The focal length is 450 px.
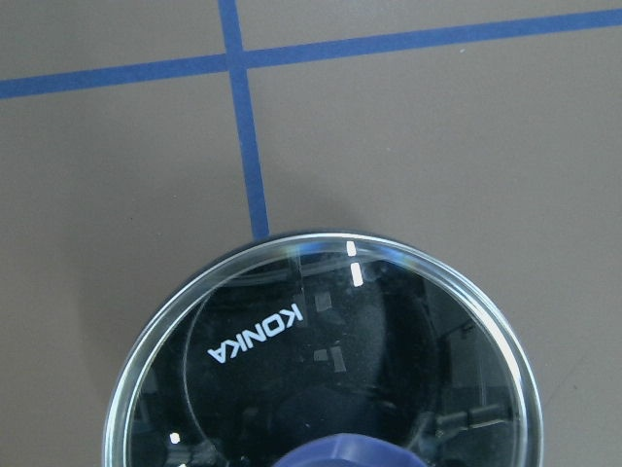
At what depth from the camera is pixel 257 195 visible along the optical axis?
265 mm

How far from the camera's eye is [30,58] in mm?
252

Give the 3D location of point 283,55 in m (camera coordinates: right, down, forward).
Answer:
(-0.016, -0.104, 0.262)

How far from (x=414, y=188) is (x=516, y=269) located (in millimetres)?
82

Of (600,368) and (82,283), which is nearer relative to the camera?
(82,283)

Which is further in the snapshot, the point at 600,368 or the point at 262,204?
the point at 600,368

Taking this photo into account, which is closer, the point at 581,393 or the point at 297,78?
the point at 297,78

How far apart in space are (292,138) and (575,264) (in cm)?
19.2

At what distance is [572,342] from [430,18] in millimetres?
218

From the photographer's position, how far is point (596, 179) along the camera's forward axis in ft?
0.92

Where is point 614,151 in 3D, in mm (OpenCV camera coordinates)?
(189, -52, 280)

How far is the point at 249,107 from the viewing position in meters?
0.26

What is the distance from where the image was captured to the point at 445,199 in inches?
10.76

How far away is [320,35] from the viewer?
0.863 ft

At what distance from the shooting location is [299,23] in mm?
262

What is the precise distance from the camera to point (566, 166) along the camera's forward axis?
278 mm

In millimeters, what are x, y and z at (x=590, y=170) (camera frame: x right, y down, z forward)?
(173, -40, 279)

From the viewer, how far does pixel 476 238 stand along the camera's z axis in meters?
0.28

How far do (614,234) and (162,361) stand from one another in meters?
0.28

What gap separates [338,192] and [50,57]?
0.590 ft

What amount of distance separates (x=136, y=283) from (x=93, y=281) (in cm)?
2.4
